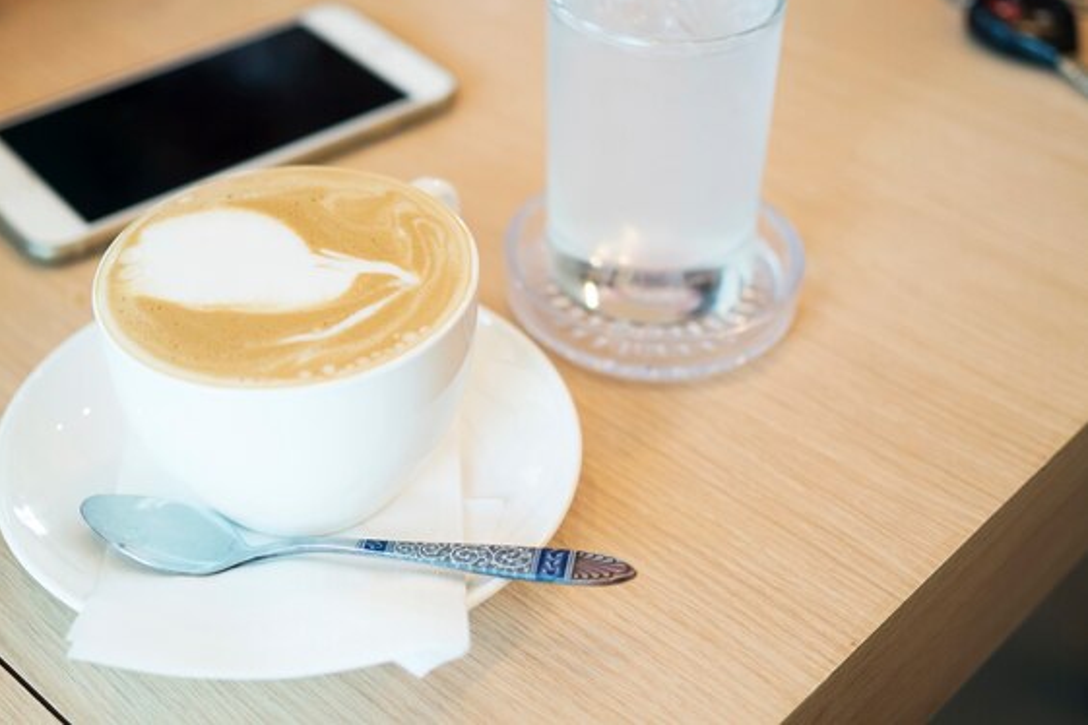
Which is nearest the camera out of the white saucer at (x=88, y=454) and the white smartphone at (x=191, y=128)?
Answer: The white saucer
I want to know how far the white paper napkin at (x=289, y=598) is from the camera.
Answer: 18.3 in
What is the true 3D distance from the white saucer at (x=88, y=454) to the white paper napkin at (x=289, y=598)?
Answer: 2.9 in
What distance separates the coffee cup at (x=291, y=338) from the camera?
Answer: 18.1 in
